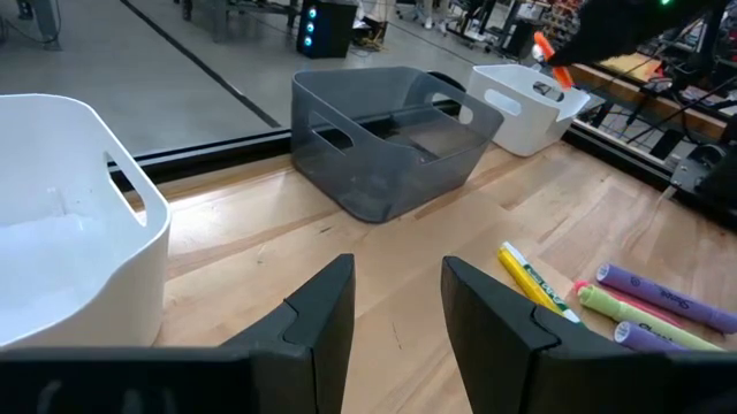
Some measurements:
Tapping the pink marker at column 582, row 283 on its right edge sends it which way, toward the centre or away from the centre of the image?
toward the centre
The lavender marker at column 613, row 276 would linger in the frame longest under a pan in which direction, right or left?
right
If this photo were cut into a left photo and a right photo, which one, left or right, would the lavender marker at column 613, row 276 mostly be missing from?
left
Does moving the yellow highlighter at column 521, row 280 to the image centre require increasing its x-coordinate?
no
If the robot turned its wrist camera as little as possible so that the pink marker at column 582, row 283 just slipped out of view, would it turn right or left?
left
If I flick the yellow highlighter at column 521, row 280 sideways toward whichever left-or-right border of the image is farthest, does it go right or left?
left
